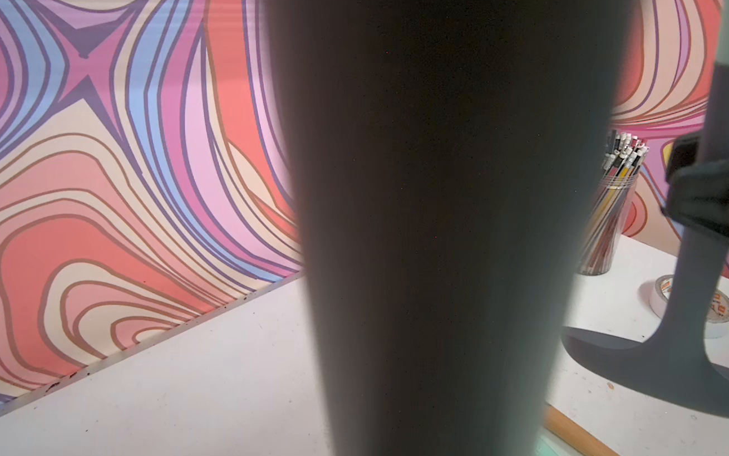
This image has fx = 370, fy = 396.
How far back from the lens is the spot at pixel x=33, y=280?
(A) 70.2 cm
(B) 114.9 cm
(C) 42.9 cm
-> C
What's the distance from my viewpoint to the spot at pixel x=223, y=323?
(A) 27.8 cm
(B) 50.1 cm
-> B
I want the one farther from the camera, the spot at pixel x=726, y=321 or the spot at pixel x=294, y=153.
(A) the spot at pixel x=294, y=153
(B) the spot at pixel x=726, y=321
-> B
